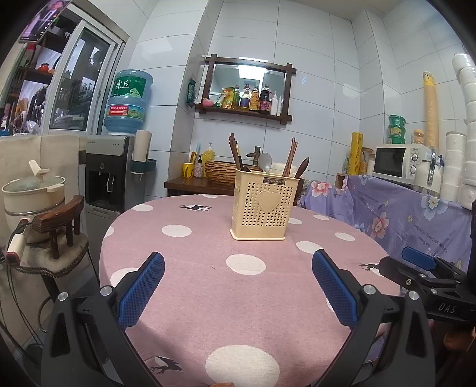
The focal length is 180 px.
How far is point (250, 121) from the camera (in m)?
1.384
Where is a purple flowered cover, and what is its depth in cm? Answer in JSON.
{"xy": [392, 215], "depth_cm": 69.6}
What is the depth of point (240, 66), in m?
1.275
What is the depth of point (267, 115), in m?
1.290
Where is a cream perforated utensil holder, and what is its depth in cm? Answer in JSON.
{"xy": [263, 202], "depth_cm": 40.0}
